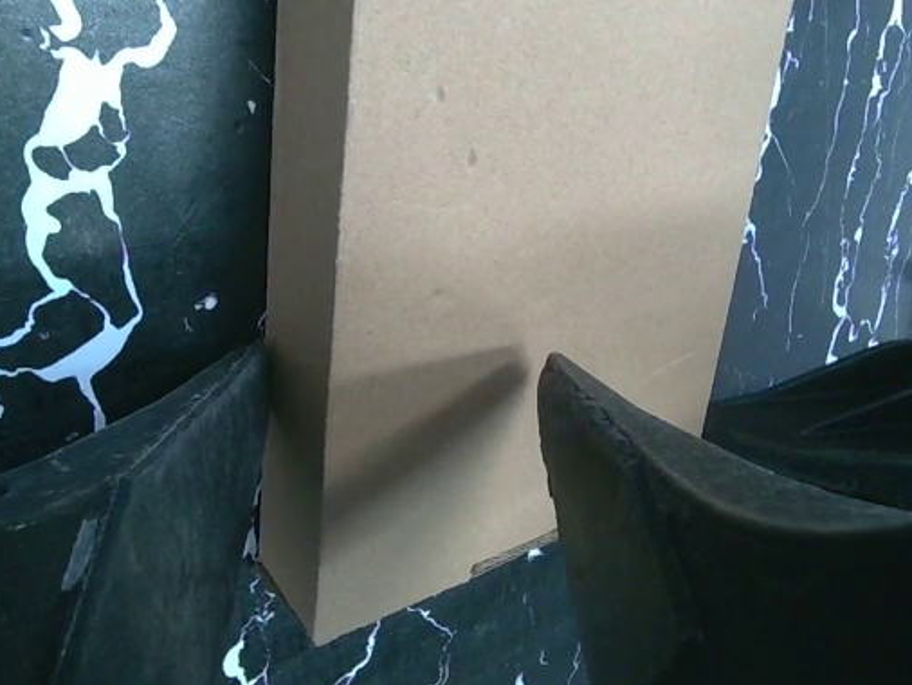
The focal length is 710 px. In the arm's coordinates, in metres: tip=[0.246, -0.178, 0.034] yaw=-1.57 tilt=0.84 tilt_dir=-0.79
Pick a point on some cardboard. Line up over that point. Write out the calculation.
Cardboard: at (532, 35)
Going straight down, the gripper lands at: (400, 368)
Offset right in the picture ≈ 0.019 m
Offset up in the picture ≈ 0.067 m
Picture right, in the arm's axes = (cos(yaw), sin(yaw)) = (cos(-1.57), sin(-1.57)) = (0.001, -1.000)
Picture up, in the arm's axes = (-sin(yaw), cos(yaw)) = (1.000, 0.001)
Move = offset right × picture right + offset up × picture up = 0.019 × (0.001, -1.000) + 0.067 × (1.000, 0.001) = (0.067, -0.019) m
Goal = tip + move = (0.246, -0.178) + (0.067, -0.019) = (0.313, -0.197) m
Length of the move = √(0.067² + (-0.019)²) = 0.070 m
Lined up before moving (within 0.02 m)? 0.070 ≥ 0.02, so no
